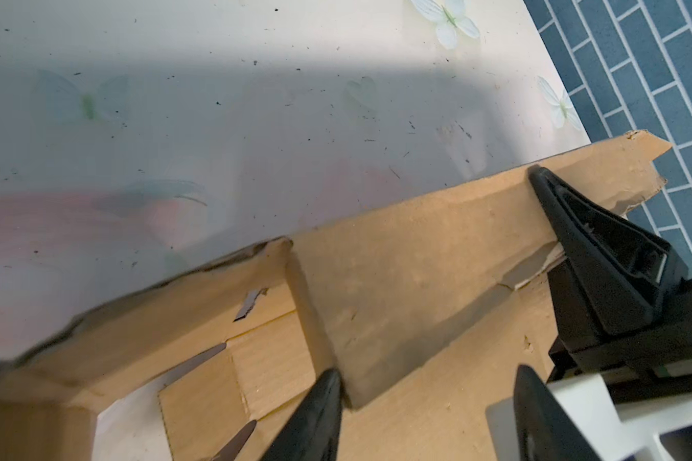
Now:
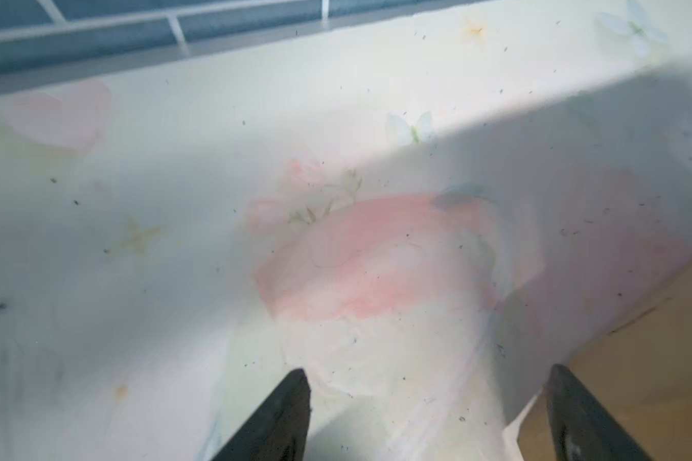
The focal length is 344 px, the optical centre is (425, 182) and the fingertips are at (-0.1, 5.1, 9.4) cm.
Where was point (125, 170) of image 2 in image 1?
out of view
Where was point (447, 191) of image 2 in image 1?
[132, 189]
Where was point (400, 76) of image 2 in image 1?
[79, 16]
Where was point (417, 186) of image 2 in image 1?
[76, 180]
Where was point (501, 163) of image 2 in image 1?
[231, 154]
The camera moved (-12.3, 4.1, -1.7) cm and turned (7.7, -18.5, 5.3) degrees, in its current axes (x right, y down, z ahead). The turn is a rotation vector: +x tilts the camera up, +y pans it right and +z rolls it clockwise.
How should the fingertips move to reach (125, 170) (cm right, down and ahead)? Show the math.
Same point in image 1: out of view, so can't triangulate
Depth by eye ≈ 21.7 cm
Right of the camera = (x - centre x) · depth / focal length = (125 - 425) · 21.7 / 344 = -18.9 cm
Down from the camera = (y - centre y) · depth / focal length = (170 - 182) · 21.7 / 344 = -0.8 cm
Offset = (right, down, depth) - fingertips = (-18.9, -0.8, 21.7) - (-0.1, 5.1, 9.4) = (-18.8, -5.9, 12.3) cm
Between the fingers? no
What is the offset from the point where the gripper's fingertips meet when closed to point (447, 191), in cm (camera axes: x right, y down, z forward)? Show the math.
Same point in image 1: (132, 189)
Lens distortion: small
Without the rotation = (132, 189) rotated by (-7.7, 18.5, -5.3) degrees = (287, 249)
Parallax in x = 287 - 447 = -160 px
Pixels from centre = 287 - 425 = -138 px
Depth = (focal length · move right - pixels from centre · move ahead) / parallax = (344 · (-12.3) - (-138) · (-1.7)) / (-160) = (-4231.2 - 234.6) / (-160) = -4465.8 / (-160) = 27.9 cm
Right of the camera = (x - centre x) · depth / focal length = (447 - 425) · 27.9 / 344 = 1.8 cm
Down from the camera = (y - centre y) · depth / focal length = (191 - 182) · 27.9 / 344 = 0.7 cm
Offset = (right, down, depth) - fingertips = (1.8, 0.7, 27.9) - (-0.1, 5.1, 9.4) = (1.9, -4.4, 18.5) cm
Between the fingers? no
